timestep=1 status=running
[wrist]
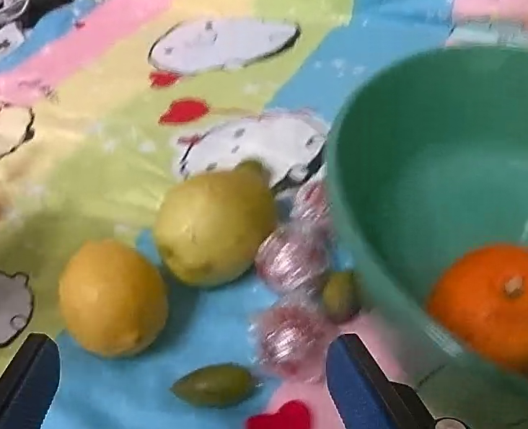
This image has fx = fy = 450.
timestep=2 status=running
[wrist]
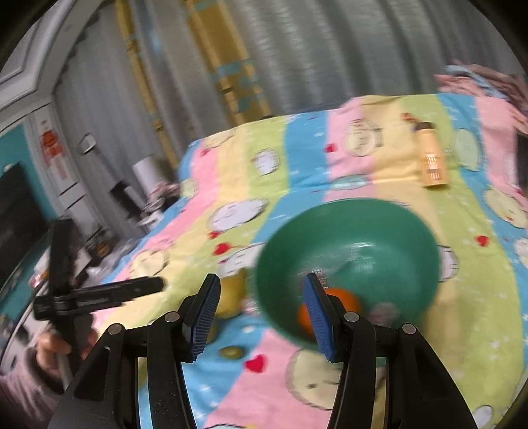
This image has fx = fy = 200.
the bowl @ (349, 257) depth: 27.0 cm.
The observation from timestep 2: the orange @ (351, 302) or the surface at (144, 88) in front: The orange @ (351, 302).
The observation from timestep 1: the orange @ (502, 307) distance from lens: 14.3 cm.
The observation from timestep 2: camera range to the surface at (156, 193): 82.3 cm.
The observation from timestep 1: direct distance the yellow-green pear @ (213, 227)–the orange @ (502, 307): 12.9 cm.
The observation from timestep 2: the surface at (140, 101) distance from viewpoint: 102.4 cm.
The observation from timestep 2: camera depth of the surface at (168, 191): 87.1 cm.
